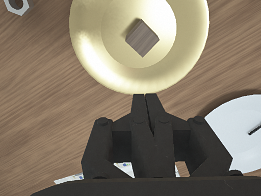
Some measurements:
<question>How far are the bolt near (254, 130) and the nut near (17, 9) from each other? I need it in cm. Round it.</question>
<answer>47 cm</answer>
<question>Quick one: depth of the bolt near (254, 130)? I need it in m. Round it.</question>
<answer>0.39 m</answer>
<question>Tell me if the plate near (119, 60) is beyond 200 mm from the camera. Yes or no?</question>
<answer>yes</answer>
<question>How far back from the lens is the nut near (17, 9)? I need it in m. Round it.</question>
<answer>0.28 m</answer>
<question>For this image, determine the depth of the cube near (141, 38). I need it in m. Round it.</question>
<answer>0.27 m</answer>
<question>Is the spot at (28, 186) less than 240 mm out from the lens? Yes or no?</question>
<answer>no</answer>
